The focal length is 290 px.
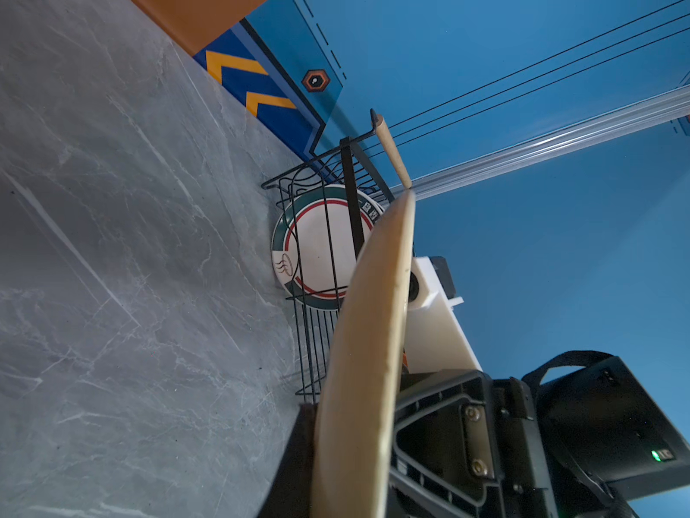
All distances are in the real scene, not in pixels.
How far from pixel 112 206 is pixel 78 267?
0.191ft

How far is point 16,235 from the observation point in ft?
0.591

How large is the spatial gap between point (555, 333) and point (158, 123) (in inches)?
32.78

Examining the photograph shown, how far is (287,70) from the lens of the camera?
1.458 feet

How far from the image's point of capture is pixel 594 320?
66.2 centimetres

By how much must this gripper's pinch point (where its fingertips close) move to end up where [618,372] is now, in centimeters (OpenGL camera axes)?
(16.8, -1.3, -8.8)

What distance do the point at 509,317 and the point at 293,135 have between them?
0.639 metres

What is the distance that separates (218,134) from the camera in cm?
38.5

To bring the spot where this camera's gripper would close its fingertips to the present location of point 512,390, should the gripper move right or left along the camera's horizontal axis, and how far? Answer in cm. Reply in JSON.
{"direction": "right", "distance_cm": 9.6}

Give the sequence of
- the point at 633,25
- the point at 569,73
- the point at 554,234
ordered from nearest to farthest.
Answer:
1. the point at 633,25
2. the point at 569,73
3. the point at 554,234

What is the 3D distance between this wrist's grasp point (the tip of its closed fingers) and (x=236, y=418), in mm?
277

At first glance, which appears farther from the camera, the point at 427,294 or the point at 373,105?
the point at 373,105

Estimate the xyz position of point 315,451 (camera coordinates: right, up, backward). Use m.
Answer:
(-0.007, -0.042, -0.068)

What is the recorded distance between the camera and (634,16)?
468mm

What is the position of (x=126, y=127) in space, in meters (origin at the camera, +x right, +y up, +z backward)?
(-0.211, 0.119, -0.266)

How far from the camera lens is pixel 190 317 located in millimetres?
290

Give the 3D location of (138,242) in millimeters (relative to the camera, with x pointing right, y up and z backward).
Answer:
(-189, 14, -255)

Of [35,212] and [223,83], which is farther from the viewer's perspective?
[223,83]

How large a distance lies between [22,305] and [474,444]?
0.278 m

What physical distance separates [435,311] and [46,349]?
0.261 meters

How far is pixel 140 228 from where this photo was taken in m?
0.259

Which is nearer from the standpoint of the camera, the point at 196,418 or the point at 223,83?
the point at 196,418

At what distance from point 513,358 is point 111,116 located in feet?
2.741

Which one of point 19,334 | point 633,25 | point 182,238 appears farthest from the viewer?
point 633,25

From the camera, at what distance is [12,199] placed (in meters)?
0.182

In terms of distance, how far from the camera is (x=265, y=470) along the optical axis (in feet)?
1.121

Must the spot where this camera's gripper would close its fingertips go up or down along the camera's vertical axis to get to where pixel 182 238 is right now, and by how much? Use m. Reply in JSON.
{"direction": "up", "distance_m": 0.069}
